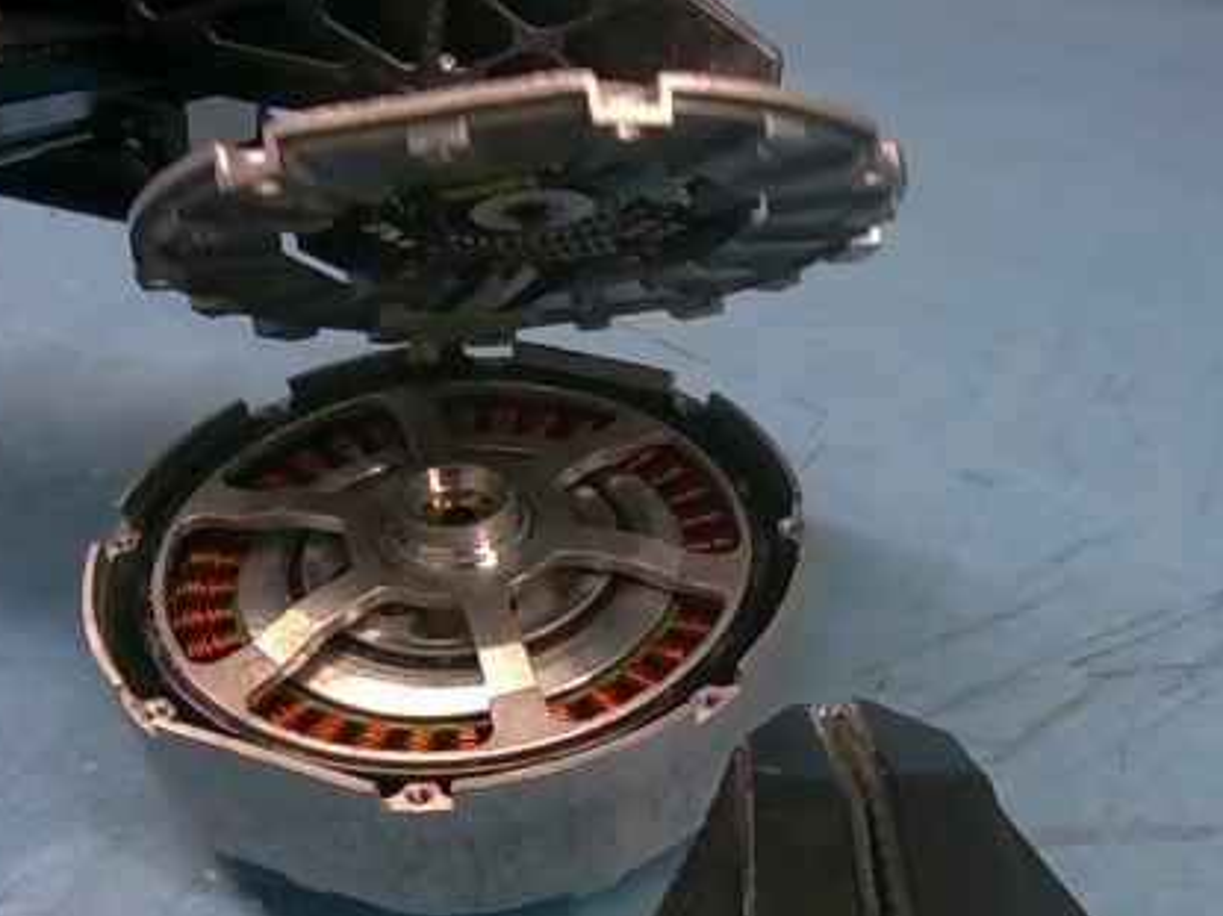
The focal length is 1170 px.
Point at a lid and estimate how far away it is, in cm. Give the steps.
Position in the image: (537, 198)
Edge pixels: (135, 239), (904, 170)
Span in pixels = sqrt((904 - 135)**2 + (239 - 170)**2) = 772 px
True span ~ 7.4 cm
Depth = focal length * true span / span in pixels = 1170 * 7.4 / 772 = 11.2 cm
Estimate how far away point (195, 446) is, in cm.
16.7
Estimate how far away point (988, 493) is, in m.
0.230
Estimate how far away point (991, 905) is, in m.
0.070
